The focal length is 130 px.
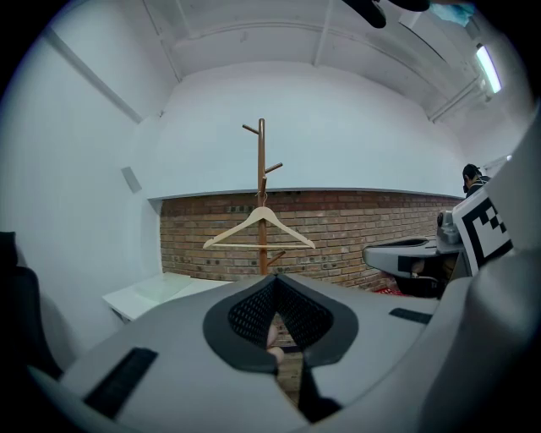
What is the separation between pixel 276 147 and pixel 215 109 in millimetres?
700

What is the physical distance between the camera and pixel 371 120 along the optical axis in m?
0.885

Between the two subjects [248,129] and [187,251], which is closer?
[248,129]

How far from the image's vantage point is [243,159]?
84.3 cm

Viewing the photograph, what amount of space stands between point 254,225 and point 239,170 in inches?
15.97

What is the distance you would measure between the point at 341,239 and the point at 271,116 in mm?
1132

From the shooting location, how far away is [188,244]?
0.919m

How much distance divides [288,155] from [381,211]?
952mm

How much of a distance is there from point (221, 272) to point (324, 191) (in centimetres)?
101.7

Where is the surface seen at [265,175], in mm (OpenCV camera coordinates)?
(-30, -169, 531)

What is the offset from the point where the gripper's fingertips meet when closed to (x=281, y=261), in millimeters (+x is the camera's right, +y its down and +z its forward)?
(58, 290, 791)

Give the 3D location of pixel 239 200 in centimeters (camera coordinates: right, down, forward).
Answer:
(-24.8, -11.5, 95.6)

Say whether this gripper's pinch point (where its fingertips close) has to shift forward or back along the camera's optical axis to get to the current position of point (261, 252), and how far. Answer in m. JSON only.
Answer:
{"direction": "forward", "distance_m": 0.381}

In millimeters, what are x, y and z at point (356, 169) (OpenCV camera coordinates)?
(641, -346, 839)

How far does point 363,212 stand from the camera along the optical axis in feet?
3.069

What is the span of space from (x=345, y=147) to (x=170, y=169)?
1.406 metres

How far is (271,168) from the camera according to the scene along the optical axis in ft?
1.772

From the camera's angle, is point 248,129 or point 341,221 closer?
point 248,129

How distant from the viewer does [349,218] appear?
3.055 ft

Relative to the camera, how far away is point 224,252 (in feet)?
2.992

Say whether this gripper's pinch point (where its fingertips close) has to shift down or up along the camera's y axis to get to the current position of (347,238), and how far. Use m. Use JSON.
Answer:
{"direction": "down", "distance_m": 0.137}

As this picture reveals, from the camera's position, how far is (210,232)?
3.049 feet

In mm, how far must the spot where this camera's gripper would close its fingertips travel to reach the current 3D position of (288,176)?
794

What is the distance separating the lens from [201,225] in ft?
3.075
